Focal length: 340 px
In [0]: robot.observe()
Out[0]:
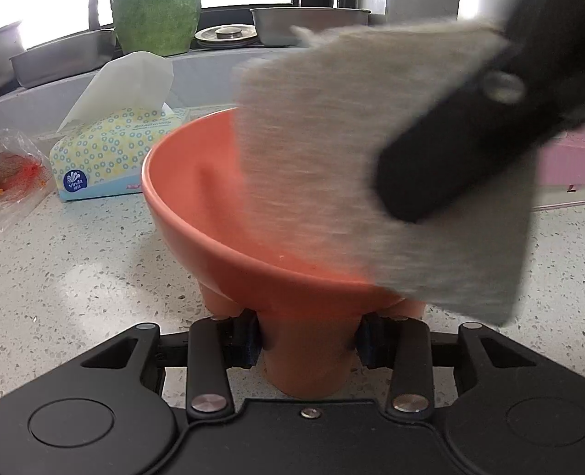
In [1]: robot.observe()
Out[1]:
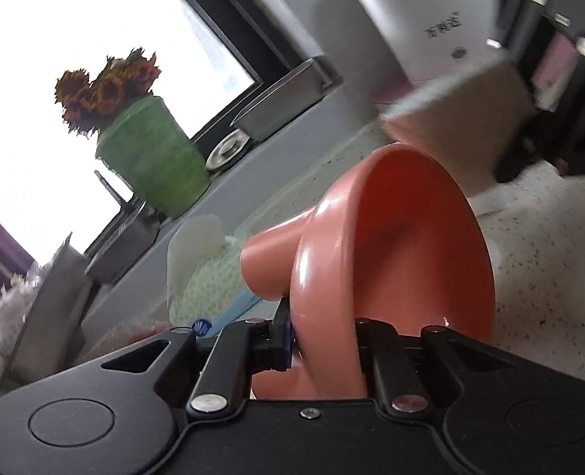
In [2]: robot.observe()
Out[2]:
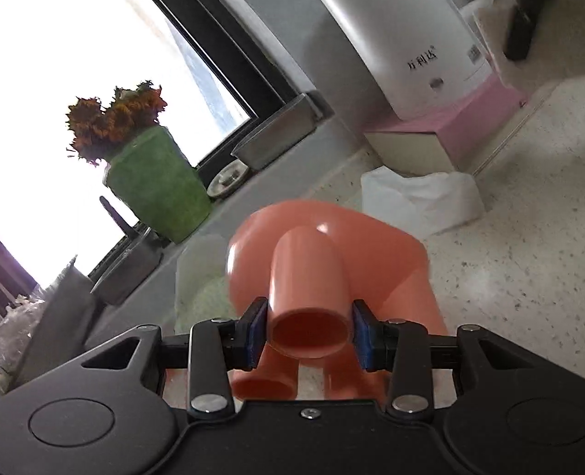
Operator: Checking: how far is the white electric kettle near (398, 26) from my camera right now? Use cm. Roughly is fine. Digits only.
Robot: 29
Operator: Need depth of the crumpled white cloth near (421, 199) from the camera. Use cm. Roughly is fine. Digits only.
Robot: 32
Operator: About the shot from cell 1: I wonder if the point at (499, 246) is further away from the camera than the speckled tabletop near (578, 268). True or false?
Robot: True.
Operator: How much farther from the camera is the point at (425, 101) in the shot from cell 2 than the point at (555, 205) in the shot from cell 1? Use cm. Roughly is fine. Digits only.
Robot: 14
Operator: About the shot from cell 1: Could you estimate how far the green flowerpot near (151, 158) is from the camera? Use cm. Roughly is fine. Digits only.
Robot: 40
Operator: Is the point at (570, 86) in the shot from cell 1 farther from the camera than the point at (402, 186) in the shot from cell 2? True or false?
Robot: False.
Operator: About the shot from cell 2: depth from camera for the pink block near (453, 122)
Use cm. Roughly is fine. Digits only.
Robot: 29
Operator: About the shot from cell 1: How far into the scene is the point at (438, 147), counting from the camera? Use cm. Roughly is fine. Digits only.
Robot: 16
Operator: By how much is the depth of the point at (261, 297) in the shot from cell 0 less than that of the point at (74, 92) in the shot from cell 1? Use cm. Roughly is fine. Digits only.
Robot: 23
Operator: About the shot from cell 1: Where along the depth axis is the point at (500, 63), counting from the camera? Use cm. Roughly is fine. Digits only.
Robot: 11
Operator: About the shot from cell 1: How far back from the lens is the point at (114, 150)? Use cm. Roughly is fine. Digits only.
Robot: 38
